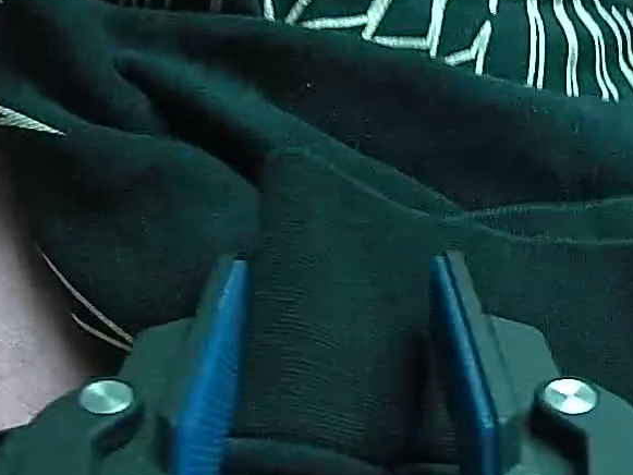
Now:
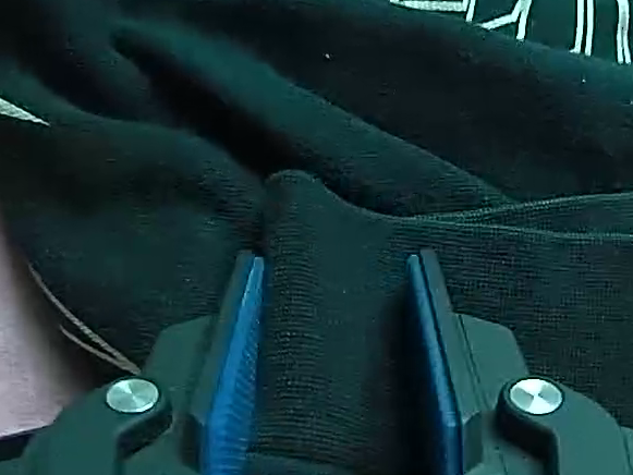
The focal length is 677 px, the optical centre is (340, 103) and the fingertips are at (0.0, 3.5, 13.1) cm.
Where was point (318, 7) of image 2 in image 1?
[304, 43]
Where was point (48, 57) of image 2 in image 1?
[59, 79]
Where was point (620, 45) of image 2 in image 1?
[569, 78]
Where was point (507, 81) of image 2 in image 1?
[470, 111]
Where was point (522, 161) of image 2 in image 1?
[483, 182]
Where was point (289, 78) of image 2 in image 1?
[278, 106]
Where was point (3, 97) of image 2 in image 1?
[21, 112]
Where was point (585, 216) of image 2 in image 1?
[536, 223]
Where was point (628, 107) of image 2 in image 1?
[575, 134]
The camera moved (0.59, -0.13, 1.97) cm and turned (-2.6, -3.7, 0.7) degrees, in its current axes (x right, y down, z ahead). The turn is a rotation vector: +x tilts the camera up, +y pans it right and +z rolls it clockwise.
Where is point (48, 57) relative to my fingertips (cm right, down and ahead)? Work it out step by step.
Match in image 1: (59, 79)
Lens distortion: significant, but it mostly cancels in the depth
With the camera's turn undone = (59, 79) rotated by (2.6, 3.7, -0.7) degrees = (108, 52)
Parallax in x = 108 - 48 = 60 px
Pixels from centre = 108 - 340 = -232 px
Depth = (focal length * move right - pixels from centre * move ahead) / parallax = (677 * 0.59 - (-232) * 1.97) / 60 = (399.43 - (-457.04)) / 60 = 856.47 / 60 = 14.3 cm
Right of the camera ≈ -6.6 cm
Down from the camera ≈ -1.0 cm
Offset = (right, down, depth) - fingertips = (-6.6, -1.0, 14.3) - (0.0, 3.5, 13.1) = (-6.6, -4.5, 1.2) cm
Between the fingers? no
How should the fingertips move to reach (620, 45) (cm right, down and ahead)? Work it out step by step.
Match in image 1: (569, 78)
Lens distortion: too large to triangulate
Depth ≈ 19.8 cm
Right of the camera ≈ 8.7 cm
Down from the camera ≈ -1.8 cm
Offset = (right, down, depth) - fingertips = (8.7, -1.8, 19.8) - (0.0, 3.5, 13.1) = (8.7, -5.3, 6.7) cm
Between the fingers? no
